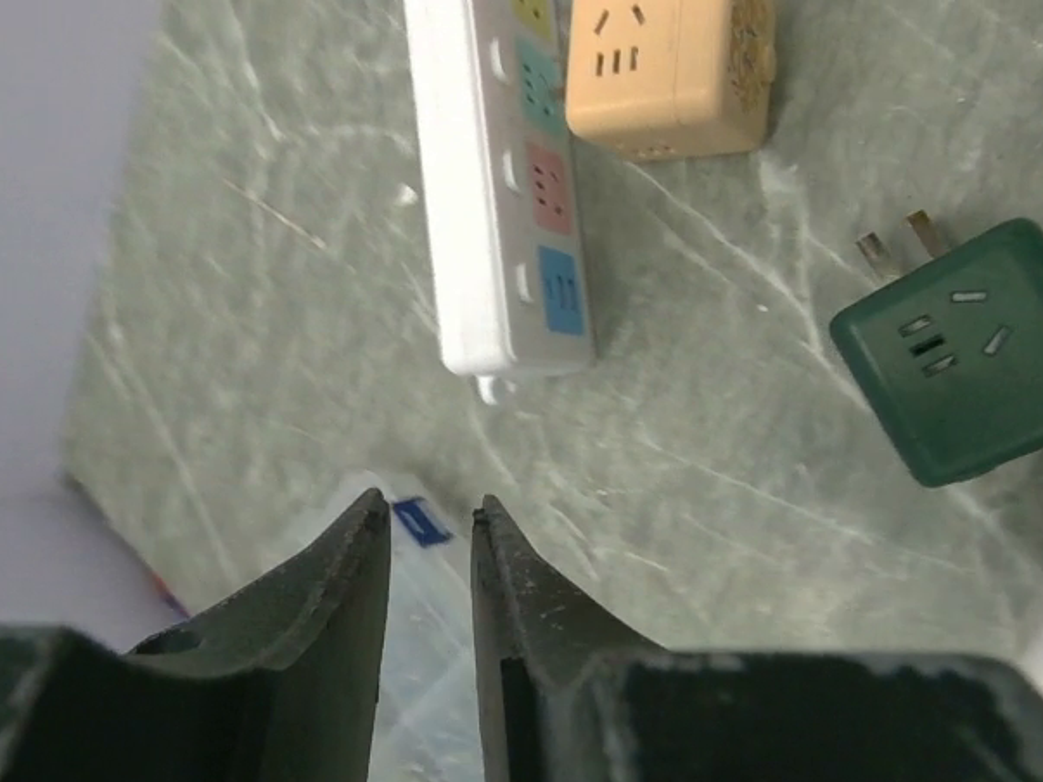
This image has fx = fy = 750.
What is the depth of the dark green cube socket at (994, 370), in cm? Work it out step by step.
Actual span ≈ 5.7 cm
Opposite edges: (934, 259), (1037, 449)
Span in the image = √((1037 - 934)² + (449 - 259)²) = 216 px
Distance = focal length · actual span / span in the image = 750 · 5.7 / 216 = 19.8 cm
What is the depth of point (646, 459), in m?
0.32
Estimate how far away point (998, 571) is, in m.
0.24
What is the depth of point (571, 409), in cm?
33.6
